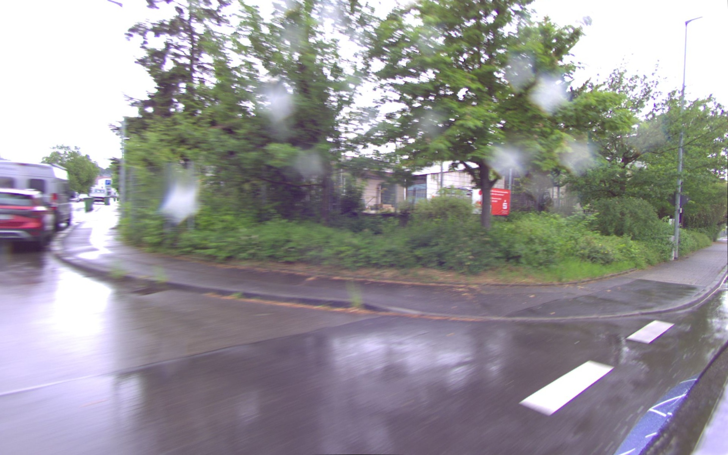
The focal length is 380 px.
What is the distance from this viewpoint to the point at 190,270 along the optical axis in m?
7.53

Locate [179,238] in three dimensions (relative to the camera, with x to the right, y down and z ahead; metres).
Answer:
(-4.49, 0.37, 9.39)

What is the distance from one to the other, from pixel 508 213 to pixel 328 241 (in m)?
12.2

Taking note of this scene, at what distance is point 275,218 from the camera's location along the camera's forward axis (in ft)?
29.7

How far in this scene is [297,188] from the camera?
1125 centimetres

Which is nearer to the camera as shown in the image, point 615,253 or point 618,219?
point 615,253

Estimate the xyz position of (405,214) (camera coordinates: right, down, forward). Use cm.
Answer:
(174, -33, 1398)

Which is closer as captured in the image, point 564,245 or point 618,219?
point 564,245

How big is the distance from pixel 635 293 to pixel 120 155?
12.5m

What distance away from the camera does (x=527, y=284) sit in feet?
26.4

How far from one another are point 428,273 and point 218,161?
18.2 ft

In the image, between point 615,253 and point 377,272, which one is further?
point 615,253

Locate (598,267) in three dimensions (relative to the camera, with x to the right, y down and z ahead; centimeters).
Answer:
(629, 113, 991)

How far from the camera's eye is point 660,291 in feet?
26.6

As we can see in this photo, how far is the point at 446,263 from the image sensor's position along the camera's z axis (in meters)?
8.45

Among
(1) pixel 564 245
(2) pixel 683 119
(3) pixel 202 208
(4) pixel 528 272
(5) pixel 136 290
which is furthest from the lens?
(2) pixel 683 119

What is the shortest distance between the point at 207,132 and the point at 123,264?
3.46 metres

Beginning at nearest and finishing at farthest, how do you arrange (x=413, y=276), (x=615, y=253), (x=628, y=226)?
(x=413, y=276) → (x=615, y=253) → (x=628, y=226)

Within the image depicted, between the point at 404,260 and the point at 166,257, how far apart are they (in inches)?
224

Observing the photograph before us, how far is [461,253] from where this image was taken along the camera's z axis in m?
8.14

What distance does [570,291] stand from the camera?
25.2 feet

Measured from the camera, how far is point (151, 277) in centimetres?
682

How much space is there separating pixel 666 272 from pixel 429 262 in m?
8.29
